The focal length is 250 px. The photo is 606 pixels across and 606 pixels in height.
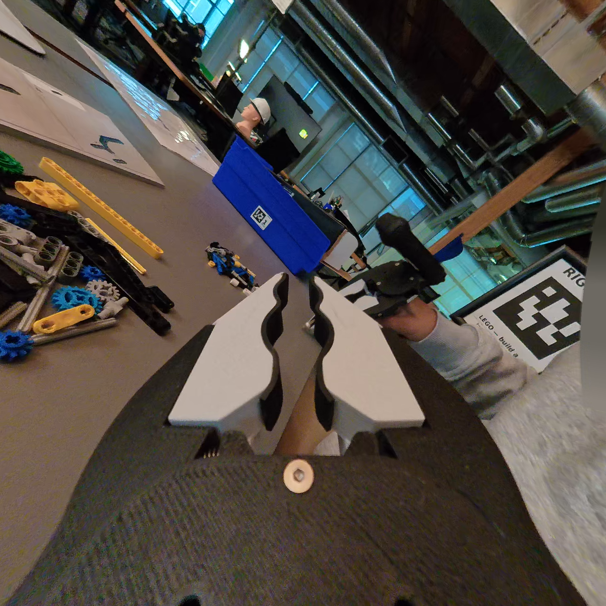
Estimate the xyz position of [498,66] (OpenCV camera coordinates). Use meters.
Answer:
(2.062, -2.494, 2.677)

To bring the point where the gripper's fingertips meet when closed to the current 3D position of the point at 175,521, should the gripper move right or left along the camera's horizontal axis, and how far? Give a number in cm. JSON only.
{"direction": "left", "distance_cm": 2.2}

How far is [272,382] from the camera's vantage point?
0.241 ft

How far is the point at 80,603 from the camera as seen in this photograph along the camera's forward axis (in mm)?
36

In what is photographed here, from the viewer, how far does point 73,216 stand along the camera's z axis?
0.178 m

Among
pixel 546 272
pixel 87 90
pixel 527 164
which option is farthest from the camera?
pixel 527 164

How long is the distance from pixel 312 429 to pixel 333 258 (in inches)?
15.24

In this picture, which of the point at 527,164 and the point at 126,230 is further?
the point at 527,164

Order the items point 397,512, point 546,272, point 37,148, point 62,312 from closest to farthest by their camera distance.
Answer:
1. point 397,512
2. point 62,312
3. point 37,148
4. point 546,272

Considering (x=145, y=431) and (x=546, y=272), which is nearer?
(x=145, y=431)

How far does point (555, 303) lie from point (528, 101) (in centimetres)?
273.1

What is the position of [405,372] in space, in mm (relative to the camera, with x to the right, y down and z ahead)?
(31, 21, 77)

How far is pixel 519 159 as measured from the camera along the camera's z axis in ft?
9.957

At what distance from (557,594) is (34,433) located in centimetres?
15.8

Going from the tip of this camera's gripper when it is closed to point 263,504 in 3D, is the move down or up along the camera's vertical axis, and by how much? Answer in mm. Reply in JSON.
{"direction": "down", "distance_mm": 51}

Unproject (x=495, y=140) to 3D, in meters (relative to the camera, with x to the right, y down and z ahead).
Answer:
(2.493, -2.097, 3.289)

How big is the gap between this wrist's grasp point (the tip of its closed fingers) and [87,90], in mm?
463

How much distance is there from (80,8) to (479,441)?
232.07 inches

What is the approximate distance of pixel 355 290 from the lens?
0.367 metres

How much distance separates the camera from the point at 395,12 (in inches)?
131.28

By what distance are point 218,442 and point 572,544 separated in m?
0.197

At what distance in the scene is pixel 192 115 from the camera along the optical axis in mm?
4951

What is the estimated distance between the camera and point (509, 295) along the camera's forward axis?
67.5 centimetres

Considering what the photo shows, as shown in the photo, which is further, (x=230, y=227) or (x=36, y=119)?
(x=230, y=227)

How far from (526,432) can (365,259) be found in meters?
1.911

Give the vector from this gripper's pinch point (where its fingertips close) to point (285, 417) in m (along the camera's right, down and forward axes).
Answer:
(-0.015, 0.113, 0.066)

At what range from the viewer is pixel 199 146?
66.2cm
